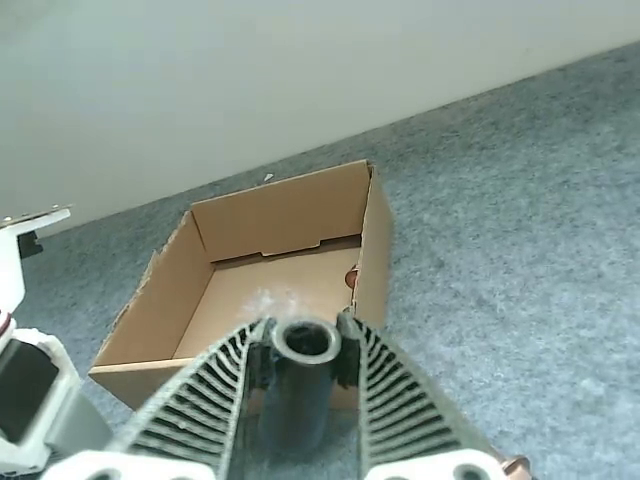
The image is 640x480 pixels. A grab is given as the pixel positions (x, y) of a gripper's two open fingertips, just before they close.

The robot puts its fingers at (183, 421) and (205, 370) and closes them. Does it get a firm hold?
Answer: Yes

